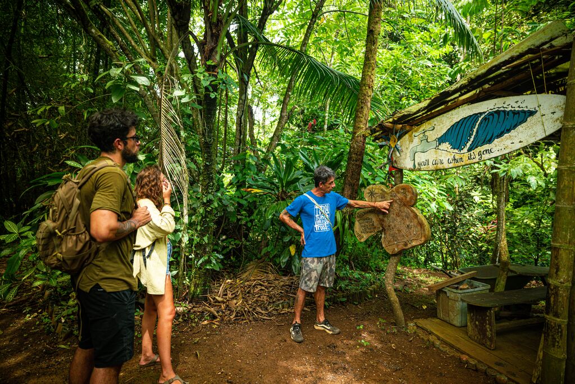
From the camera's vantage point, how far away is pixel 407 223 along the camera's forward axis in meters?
2.87

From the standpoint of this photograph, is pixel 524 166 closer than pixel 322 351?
No

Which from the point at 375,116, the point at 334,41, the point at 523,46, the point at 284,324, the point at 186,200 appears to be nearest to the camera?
the point at 523,46

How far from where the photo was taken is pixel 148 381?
229cm

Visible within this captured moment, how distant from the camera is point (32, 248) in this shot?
3.00 m

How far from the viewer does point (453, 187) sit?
6.48 meters

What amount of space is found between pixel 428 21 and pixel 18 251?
9.50 metres

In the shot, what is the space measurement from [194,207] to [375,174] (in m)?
2.69

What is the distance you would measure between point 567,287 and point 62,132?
5166 millimetres

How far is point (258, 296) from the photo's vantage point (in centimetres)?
380

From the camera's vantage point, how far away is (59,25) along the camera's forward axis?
4.33 m

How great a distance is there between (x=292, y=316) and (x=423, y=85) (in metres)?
5.74

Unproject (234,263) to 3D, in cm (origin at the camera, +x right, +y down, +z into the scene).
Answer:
(-83, 113, 457)

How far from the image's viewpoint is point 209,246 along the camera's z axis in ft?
11.7

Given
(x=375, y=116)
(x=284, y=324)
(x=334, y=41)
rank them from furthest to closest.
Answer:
(x=334, y=41) → (x=375, y=116) → (x=284, y=324)

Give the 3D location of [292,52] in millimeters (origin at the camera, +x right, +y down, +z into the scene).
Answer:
(76, -1991, 4164)

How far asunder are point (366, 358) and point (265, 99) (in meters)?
6.86

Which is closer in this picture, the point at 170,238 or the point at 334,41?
the point at 170,238

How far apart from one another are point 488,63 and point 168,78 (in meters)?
2.84

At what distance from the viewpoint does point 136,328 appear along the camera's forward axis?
3.10 meters

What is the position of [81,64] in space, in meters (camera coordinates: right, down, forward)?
(-3.27, -2.02, 4.62)

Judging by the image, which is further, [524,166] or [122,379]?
[524,166]

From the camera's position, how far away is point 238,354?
9.16 ft
